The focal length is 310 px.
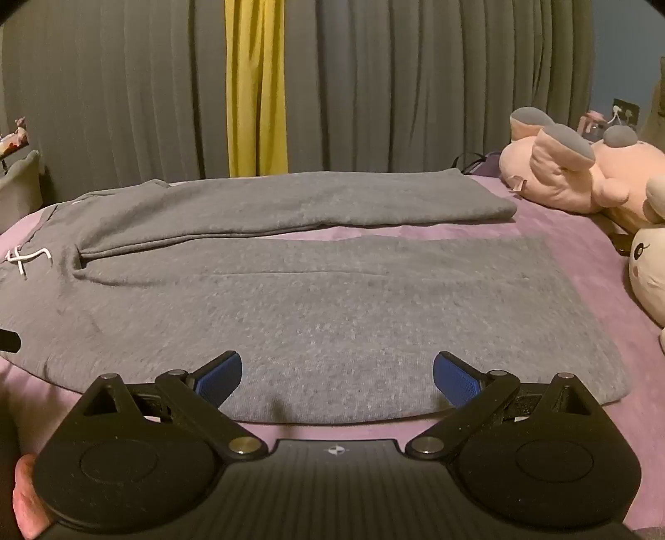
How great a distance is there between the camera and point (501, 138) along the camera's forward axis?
1.04 m

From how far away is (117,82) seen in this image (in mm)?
855

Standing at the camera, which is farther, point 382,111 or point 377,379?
point 382,111

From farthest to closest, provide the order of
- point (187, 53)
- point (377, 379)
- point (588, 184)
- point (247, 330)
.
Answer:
point (187, 53)
point (588, 184)
point (247, 330)
point (377, 379)

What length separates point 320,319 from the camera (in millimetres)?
247

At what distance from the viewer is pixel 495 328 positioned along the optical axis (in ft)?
0.75

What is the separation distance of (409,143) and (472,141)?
265 millimetres

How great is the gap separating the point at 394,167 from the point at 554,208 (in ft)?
2.52

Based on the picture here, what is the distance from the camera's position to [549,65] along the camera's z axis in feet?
2.85

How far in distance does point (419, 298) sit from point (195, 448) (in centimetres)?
23.3

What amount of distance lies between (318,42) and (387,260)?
991 millimetres

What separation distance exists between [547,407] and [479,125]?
1267 mm

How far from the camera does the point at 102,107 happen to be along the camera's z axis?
0.91m

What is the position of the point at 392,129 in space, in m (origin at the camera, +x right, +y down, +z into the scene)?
(0.192, -0.572, 1.036)

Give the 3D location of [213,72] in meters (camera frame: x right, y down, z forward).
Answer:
(-0.483, -0.803, 0.899)

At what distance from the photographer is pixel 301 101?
0.96 meters

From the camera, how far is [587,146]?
350mm

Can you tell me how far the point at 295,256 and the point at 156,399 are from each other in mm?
250

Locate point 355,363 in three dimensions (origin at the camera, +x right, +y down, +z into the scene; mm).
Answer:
(11, 56, 209)

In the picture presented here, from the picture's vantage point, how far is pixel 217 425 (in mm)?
62

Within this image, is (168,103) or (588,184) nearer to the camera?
(588,184)

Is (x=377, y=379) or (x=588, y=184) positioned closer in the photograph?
(x=377, y=379)

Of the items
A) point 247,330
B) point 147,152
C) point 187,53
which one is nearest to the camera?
point 247,330
